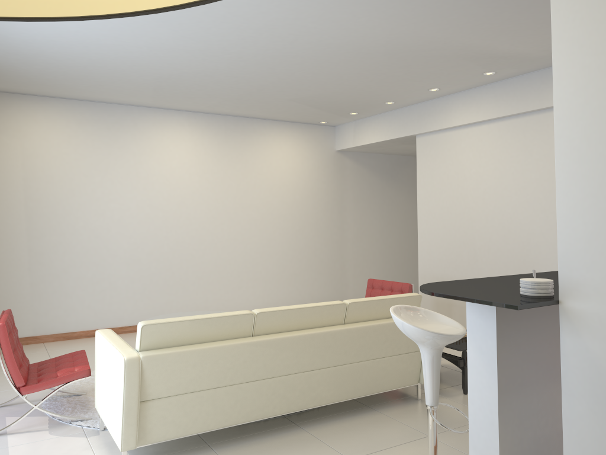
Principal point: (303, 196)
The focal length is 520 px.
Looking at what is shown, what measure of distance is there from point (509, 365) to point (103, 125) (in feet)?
20.3

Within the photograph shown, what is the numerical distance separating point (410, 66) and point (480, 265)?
2679 mm

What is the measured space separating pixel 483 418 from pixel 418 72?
409cm

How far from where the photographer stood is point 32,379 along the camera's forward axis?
4.07 m

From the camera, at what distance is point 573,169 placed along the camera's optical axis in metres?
2.15

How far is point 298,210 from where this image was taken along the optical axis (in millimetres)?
8770

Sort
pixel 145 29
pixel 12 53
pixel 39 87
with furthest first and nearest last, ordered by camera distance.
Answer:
pixel 39 87
pixel 12 53
pixel 145 29

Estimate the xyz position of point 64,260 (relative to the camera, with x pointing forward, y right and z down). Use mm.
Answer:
(6892, -3141, 847)

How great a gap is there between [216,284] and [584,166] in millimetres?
6519

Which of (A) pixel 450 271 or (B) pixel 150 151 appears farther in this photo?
(B) pixel 150 151

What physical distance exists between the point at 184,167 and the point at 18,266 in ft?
8.32

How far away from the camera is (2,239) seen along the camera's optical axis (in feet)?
21.5

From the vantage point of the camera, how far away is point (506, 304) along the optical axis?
2097 mm

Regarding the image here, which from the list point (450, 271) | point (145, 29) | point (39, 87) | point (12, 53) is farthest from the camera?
point (450, 271)

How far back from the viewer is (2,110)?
6.60m

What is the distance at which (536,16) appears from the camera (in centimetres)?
427

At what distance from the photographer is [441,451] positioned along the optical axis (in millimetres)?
3508

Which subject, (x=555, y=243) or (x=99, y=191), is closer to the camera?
(x=555, y=243)

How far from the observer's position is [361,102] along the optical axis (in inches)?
291

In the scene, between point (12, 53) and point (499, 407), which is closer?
point (499, 407)

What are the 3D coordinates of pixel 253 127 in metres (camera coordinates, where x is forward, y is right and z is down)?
(8.40, -0.79, -1.11)

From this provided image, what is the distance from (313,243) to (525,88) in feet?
14.0

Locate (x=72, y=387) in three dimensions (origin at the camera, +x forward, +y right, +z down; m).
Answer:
(4.89, -2.15, 1.78)
